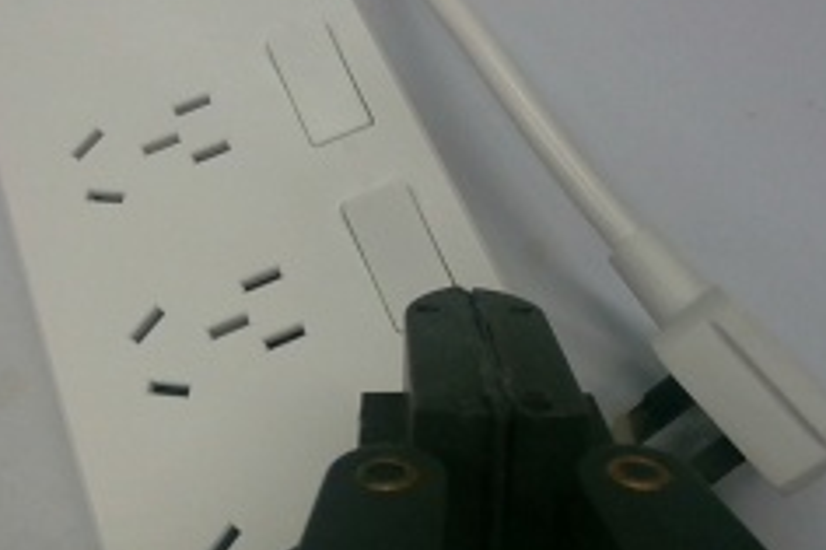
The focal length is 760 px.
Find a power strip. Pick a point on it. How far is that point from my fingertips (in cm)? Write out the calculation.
Where the fingertips would meet: pixel (461, 366), depth ≈ 11.2 cm
Power strip: pixel (239, 218), depth ≈ 15.2 cm
Ahead = object depth − fingertip depth = 15.2 − 11.2 = 4.0 cm
Right of the fingertips ≈ -4.1 cm
Down from the fingertips ≈ -2.6 cm
Total distance = √(ahead² + right² + down²) = √(4.0² + (-4.1)² + (-2.6)²) = 6.3 cm
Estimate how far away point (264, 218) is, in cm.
15.1
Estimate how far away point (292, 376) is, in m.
0.140
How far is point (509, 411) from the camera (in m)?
0.078
